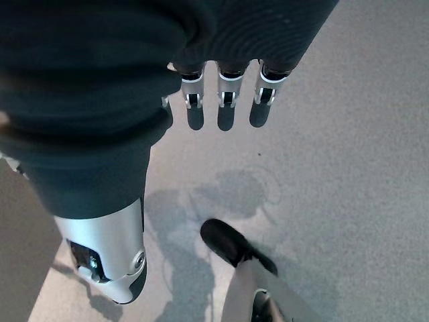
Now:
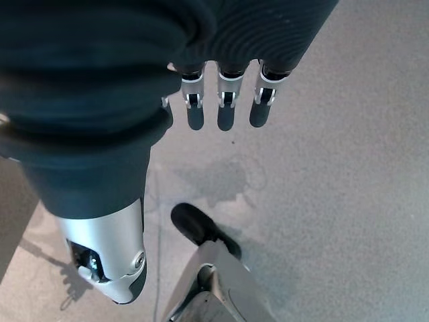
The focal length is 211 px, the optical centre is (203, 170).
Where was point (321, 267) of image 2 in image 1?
[367, 285]
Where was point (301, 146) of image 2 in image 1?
[333, 155]
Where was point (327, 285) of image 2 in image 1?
[375, 304]
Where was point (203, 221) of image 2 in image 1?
[234, 237]
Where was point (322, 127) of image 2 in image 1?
[353, 134]
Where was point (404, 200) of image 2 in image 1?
out of view
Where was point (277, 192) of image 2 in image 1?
[311, 205]
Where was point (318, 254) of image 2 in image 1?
[362, 270]
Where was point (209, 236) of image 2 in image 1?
[244, 254]
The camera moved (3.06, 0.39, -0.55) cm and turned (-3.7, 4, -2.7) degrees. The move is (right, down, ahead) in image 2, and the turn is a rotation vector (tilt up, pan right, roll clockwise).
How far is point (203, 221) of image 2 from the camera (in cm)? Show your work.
Same point in image 1: (234, 237)
Lens distortion: small
Without the rotation = (234, 237) rotated by (3.7, -4, 2.7) degrees = (216, 223)
Shift in x = 216 - 203 = 13 px
Pixels from centre = 216 - 203 = 13 px
Depth = (focal length * move right - pixels from centre * move ahead) / shift = (211 * 3.06 - 13 * (-0.55)) / 13 = (645.66 - (-7.15)) / 13 = 652.81 / 13 = 50.2 cm
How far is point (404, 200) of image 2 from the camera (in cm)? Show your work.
Same point in image 1: out of view, so can't triangulate
Depth by eye: about 48.9 cm
